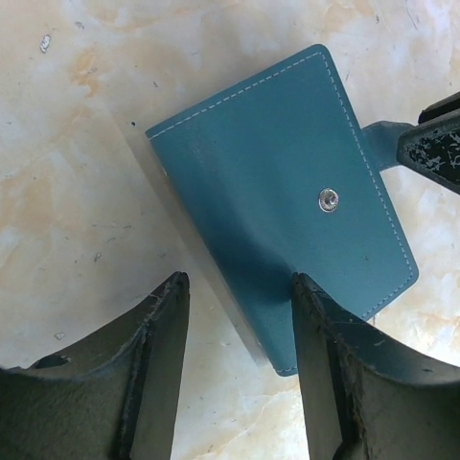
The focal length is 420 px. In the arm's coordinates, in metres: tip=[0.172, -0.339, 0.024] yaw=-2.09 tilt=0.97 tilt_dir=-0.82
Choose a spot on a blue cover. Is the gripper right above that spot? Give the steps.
Blue cover: at (264, 146)
Going straight down, the gripper lands at: (239, 284)
Gap right in the image ~ 0.004 m
Gap up in the image ~ 0.049 m
Image right, in the arm's axes = (cos(yaw), sin(yaw)) = (cos(-2.09), sin(-2.09)) = (-0.496, -0.868)
Image up, in the arm's axes = (-sin(yaw), cos(yaw)) = (0.868, -0.496)
Move = gap right * image right + gap up * image up = 0.004 * (-0.496, -0.868) + 0.049 * (0.868, -0.496) = (0.041, -0.028) m
New position = tip + move = (0.172, -0.339) + (0.041, -0.028) = (0.213, -0.367) m
Length of the move = sqrt(0.041**2 + (-0.028)**2) = 0.050 m
Lined up (within 0.02 m)? 0.050 >= 0.02, so no
